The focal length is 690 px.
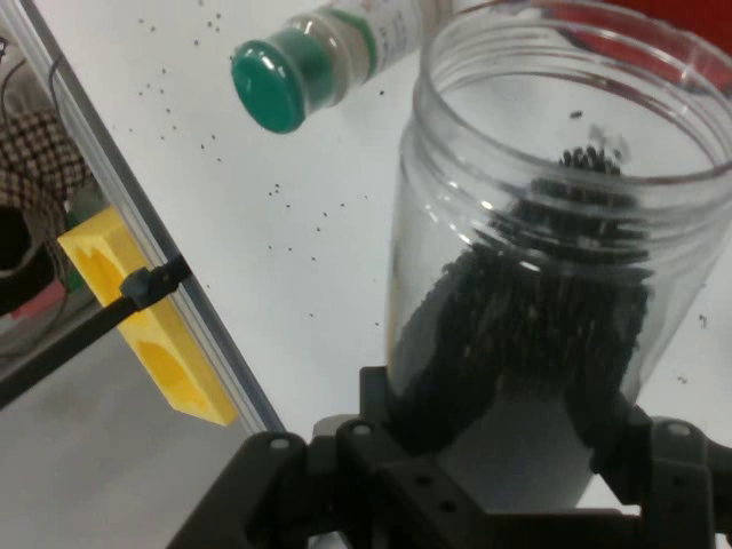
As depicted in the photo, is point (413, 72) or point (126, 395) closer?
point (413, 72)

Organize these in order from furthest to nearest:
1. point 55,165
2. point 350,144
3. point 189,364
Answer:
point 55,165
point 189,364
point 350,144

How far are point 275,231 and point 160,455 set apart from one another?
0.921 metres

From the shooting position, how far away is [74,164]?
128.6 centimetres

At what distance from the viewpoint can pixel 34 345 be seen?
2197 mm

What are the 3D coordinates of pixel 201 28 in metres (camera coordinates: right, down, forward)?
(-0.104, -0.156, 0.441)

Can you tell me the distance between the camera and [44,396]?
5.838 ft

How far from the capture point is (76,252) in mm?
899

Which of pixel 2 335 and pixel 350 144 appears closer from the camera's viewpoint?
pixel 350 144

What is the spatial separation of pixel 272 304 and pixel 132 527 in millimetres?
739

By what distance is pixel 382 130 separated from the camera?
38.9cm

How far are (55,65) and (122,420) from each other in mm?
976

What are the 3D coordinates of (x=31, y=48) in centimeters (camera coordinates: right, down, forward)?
(-34.4, -23.3, 71.8)

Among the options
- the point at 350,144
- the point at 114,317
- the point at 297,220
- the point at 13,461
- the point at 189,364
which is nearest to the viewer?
the point at 350,144

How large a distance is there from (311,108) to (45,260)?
1212mm

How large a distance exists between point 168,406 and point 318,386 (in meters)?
0.935

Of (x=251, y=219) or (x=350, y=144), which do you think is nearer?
(x=350, y=144)

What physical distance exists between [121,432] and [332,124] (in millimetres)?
1220

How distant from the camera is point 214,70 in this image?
0.457m

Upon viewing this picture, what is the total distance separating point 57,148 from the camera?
1.250 meters

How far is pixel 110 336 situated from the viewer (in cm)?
198.5

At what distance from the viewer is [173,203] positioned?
1.981 ft

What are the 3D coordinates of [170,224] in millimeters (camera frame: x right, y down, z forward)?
(-178, -45, 632)
